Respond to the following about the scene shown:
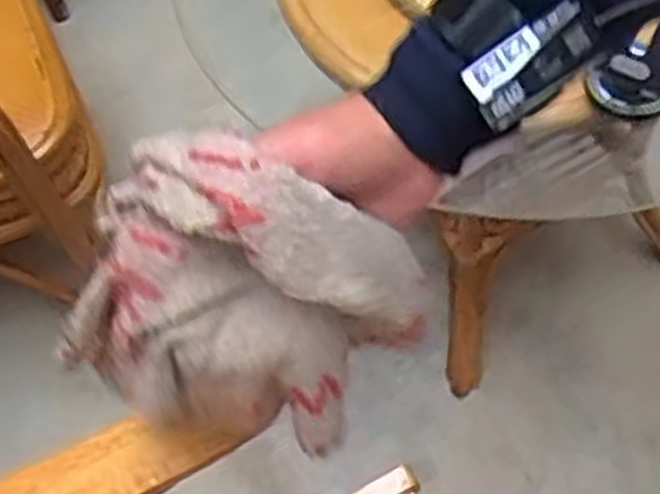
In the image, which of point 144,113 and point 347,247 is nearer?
point 347,247

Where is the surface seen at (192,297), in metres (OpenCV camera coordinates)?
(-0.074, 0.028, 0.527)

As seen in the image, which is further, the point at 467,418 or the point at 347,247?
the point at 467,418

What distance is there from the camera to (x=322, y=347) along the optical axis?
1.837 feet

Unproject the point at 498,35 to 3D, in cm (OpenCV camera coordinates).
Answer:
(8.7, -10.9, 50.1)

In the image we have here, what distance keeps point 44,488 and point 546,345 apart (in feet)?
2.810

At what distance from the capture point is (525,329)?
1.442 metres

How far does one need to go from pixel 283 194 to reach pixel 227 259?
0.195ft

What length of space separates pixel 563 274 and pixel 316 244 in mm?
1039

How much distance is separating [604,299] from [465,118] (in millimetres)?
997

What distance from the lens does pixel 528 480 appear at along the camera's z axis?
1330mm

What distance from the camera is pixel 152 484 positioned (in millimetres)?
755

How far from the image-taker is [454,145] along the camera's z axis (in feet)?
1.776

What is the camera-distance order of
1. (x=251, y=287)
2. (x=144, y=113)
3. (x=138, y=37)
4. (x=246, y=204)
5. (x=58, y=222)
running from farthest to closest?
(x=138, y=37) → (x=144, y=113) → (x=58, y=222) → (x=251, y=287) → (x=246, y=204)

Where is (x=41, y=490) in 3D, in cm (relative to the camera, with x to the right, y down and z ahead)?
(-22.7, 19.2, 77.0)

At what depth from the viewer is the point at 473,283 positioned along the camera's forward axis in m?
1.291

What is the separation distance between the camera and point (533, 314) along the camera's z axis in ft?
4.758

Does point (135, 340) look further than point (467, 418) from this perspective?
No

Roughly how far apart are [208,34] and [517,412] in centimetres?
106.8

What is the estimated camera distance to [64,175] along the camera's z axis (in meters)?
1.218

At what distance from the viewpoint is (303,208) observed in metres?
0.498

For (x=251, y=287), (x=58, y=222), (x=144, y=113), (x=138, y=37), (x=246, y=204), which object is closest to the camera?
(x=246, y=204)

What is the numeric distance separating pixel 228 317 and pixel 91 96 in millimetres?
1238
